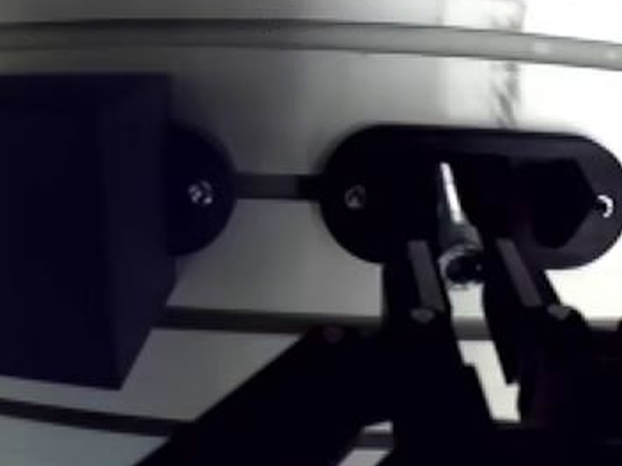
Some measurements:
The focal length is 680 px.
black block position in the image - (7, 225)
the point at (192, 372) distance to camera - 25.0 centimeters.
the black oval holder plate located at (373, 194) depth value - 21.2 centimeters.
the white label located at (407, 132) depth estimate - Not visible.
